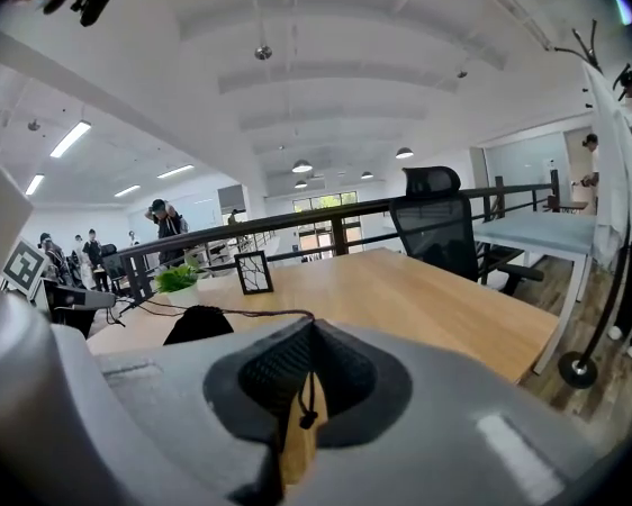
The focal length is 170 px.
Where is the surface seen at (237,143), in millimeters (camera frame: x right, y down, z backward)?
(-1899, -2624, -3367)

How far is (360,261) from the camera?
74.1cm

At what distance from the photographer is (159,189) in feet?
12.949

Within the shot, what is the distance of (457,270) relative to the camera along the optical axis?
2.293 feet

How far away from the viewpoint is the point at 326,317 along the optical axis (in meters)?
0.394

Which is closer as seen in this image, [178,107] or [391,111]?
[178,107]

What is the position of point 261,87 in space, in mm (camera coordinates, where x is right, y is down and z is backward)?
(-1039, -3146, -2268)

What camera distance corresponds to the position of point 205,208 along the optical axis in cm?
441.4

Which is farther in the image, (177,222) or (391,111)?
(391,111)

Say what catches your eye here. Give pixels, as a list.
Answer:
- bag [195,325]

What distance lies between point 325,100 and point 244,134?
228.3 centimetres

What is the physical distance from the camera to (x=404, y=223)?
711mm

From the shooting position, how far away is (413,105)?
3161 millimetres

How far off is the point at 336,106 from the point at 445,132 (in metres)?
3.005

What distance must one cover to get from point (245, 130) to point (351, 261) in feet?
15.402

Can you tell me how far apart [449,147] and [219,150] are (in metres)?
5.542

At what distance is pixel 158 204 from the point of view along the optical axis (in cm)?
175.0

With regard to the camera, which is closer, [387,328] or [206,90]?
[387,328]
